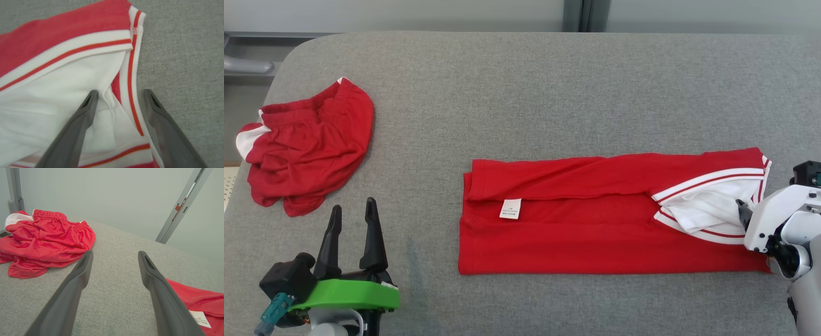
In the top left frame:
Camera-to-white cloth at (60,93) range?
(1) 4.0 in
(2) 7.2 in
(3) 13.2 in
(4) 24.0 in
1
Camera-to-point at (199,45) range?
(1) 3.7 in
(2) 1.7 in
1
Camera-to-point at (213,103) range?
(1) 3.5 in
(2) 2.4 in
1
